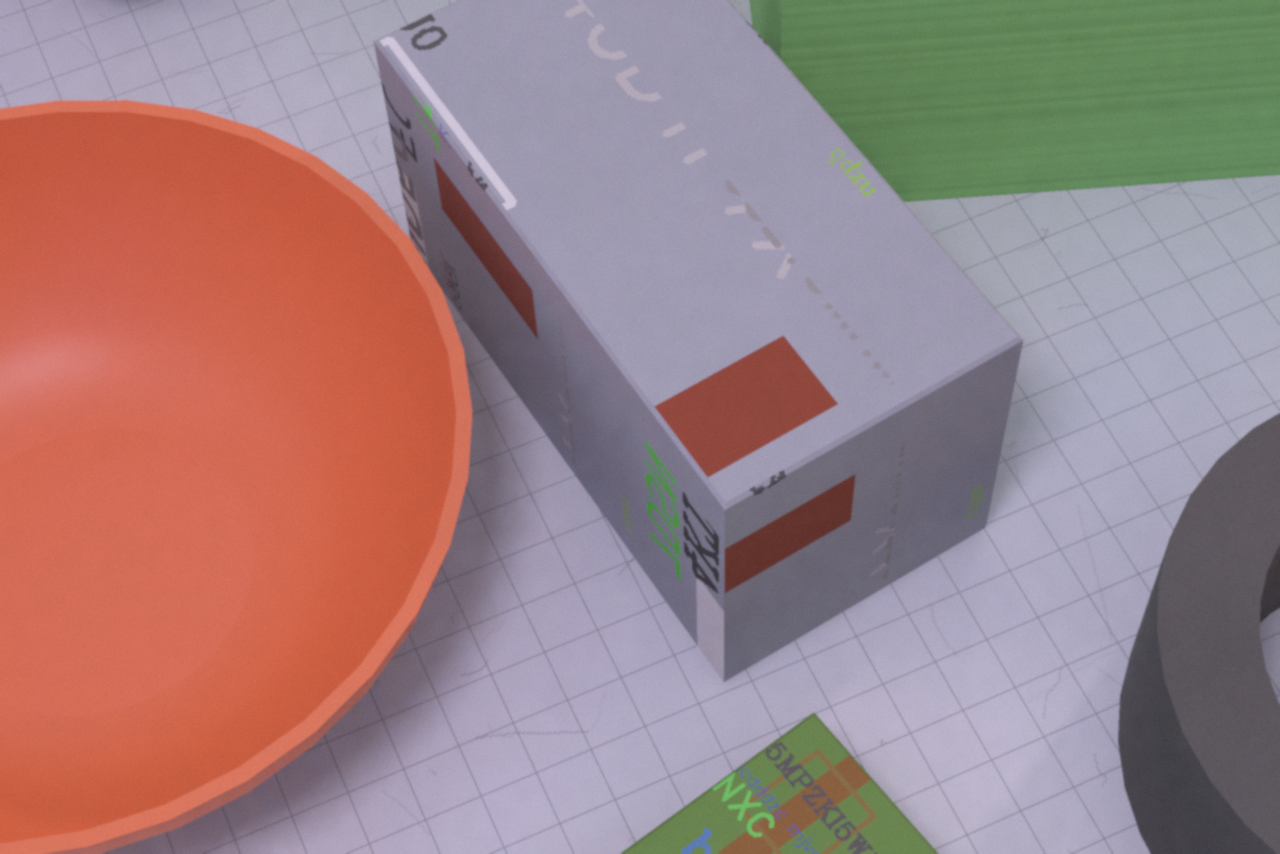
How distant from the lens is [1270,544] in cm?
43.0

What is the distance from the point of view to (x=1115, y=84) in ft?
1.643

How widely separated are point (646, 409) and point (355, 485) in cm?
8.3

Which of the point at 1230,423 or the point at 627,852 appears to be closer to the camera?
the point at 627,852

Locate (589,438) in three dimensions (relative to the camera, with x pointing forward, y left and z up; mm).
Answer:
(470, 10, -2)

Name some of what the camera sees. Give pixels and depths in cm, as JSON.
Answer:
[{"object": "box", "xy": [702, 302], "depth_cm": 43.2}]

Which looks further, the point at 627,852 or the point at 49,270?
the point at 49,270

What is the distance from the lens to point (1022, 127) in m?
0.511

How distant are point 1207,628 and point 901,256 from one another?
0.284 feet

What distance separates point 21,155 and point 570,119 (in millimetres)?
119

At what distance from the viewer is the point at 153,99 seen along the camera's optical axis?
553mm

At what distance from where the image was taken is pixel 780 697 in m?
0.469

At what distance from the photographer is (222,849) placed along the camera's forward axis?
0.456 meters

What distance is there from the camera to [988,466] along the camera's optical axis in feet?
1.519

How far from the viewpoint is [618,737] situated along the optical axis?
1.528 feet

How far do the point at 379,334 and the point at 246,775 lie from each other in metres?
0.107

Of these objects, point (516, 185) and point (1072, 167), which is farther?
point (1072, 167)

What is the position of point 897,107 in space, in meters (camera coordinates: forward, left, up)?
(0.502, -0.054, 0.068)
